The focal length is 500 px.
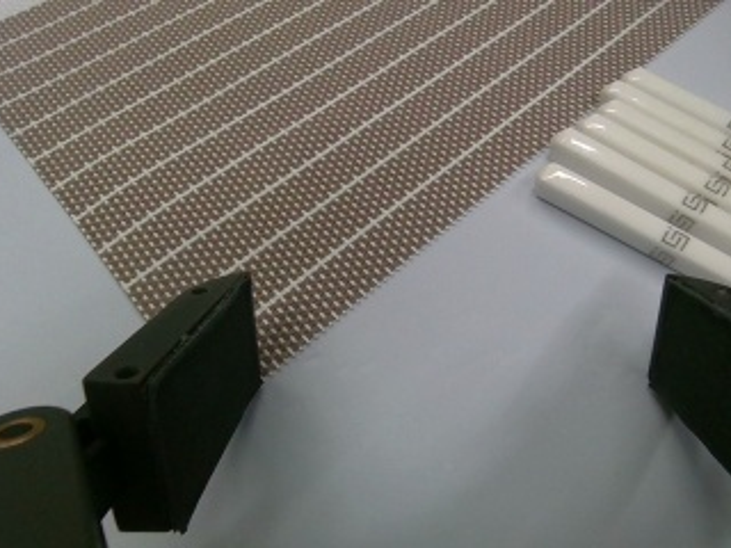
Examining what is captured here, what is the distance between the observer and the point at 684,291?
0.075 meters

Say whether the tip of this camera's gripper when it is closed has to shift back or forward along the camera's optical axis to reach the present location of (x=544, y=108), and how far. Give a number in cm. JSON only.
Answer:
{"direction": "forward", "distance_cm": 1.9}

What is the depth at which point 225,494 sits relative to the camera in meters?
0.092

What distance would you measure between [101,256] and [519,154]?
10.4 centimetres

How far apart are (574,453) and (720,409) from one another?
0.096 feet

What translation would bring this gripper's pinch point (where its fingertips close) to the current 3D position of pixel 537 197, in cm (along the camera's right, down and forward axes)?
(2.2, -2.6, 0.6)

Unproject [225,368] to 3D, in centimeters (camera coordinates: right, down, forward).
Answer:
(-2.2, 1.5, 8.0)

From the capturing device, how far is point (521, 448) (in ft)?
0.298

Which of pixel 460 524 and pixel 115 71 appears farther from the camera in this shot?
pixel 115 71

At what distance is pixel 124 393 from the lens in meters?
0.062

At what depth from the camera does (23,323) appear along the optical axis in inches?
4.45

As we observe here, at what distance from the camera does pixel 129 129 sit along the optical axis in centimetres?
13.8

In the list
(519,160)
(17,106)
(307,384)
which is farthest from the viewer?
(17,106)

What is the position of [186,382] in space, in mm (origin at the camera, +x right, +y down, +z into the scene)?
(-24, 15, 69)

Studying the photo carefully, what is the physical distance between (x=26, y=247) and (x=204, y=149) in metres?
0.047

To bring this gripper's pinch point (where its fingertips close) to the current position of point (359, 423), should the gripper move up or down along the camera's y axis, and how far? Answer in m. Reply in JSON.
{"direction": "down", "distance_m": 0.021}

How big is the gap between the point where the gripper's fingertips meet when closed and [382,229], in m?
0.024

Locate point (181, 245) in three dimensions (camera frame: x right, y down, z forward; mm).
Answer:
(-42, -7, 119)

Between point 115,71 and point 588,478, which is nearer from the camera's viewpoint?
point 588,478

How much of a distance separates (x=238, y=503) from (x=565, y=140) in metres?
0.106

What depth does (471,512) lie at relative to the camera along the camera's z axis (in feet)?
0.284

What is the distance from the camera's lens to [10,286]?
0.386 ft

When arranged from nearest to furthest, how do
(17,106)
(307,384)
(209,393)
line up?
(209,393) → (307,384) → (17,106)

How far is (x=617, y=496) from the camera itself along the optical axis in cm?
8.5

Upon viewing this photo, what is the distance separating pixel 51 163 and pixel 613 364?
144mm

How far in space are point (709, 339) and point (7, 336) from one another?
0.133 metres
